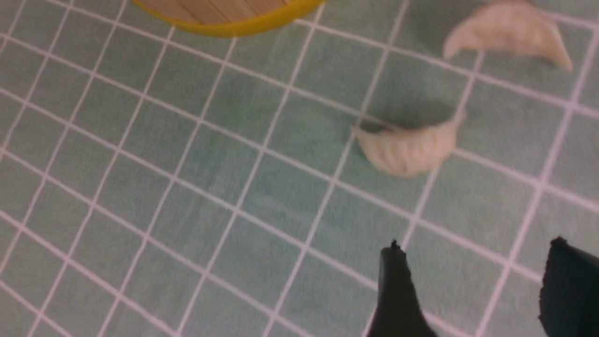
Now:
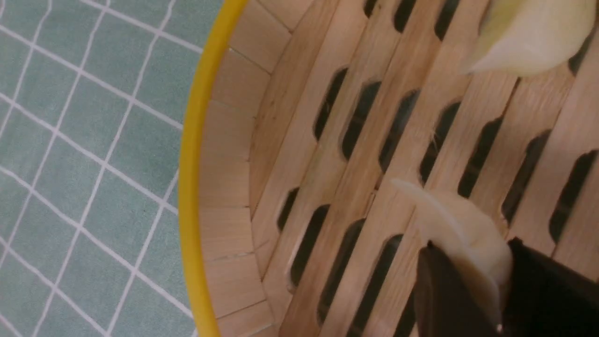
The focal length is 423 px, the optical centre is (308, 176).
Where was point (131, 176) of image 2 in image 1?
out of view
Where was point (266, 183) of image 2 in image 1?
out of view
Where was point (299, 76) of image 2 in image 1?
out of view
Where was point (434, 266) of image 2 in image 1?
on the gripper
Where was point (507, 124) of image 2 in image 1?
out of view
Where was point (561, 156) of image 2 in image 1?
out of view
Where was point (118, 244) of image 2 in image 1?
out of view
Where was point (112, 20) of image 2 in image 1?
out of view
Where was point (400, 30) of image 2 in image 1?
out of view
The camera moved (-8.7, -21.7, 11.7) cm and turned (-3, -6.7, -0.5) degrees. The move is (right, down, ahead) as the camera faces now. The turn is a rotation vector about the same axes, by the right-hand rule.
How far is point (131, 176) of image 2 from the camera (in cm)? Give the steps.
Match in image 1: out of view, so can't triangulate
Depth by eye ~ 24.8 cm
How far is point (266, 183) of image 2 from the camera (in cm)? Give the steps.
Match in image 1: out of view, so can't triangulate
Depth by eye ~ 16.8 cm
